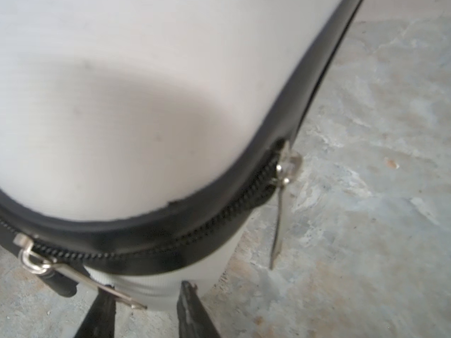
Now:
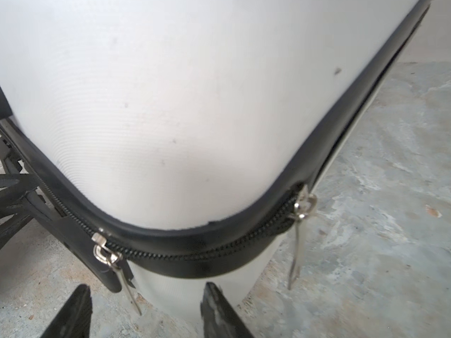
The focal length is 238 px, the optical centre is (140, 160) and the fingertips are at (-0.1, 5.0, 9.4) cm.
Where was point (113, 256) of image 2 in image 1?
[45, 263]
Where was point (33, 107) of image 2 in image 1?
out of view
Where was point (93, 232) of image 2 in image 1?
[16, 232]
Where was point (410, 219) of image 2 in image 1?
[372, 173]
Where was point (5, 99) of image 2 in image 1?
out of view
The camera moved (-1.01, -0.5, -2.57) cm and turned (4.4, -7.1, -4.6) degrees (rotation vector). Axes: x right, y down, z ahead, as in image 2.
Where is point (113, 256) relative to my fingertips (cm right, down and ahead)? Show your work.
In image 1: (45, 263)
Lens distortion: small
With the camera's turn undone = (45, 263) rotated by (-4.4, 7.1, 4.6) degrees = (67, 274)
Parallax in x = 67 - 113 = -46 px
Pixels from centre = 67 - 140 = -73 px
Depth = (focal length × move right - pixels from centre × move ahead) / parallax = (238 × (-1.01) - (-73) × (-2.57)) / (-46) = (-240.38 - 187.61) / (-46) = -427.99 / (-46) = 9.3 cm
Right of the camera ≈ -1.0 cm
Down from the camera ≈ 3.5 cm
Offset = (right, down, depth) - fingertips = (-1.0, 3.5, 9.3) - (-0.1, 5.0, 9.4) = (-0.9, -1.5, -0.1) cm
Would the fingertips close on that exact spot? maybe
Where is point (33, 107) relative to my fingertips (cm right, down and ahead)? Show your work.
In image 1: out of view, so can't triangulate
Depth by eye ≈ 10.1 cm
Right of the camera ≈ -4.6 cm
Down from the camera ≈ -2.1 cm
Offset = (right, down, depth) - fingertips = (-4.6, -2.1, 10.1) - (-0.1, 5.0, 9.4) = (-4.5, -7.1, 0.7) cm
Would the fingertips close on that exact spot? no
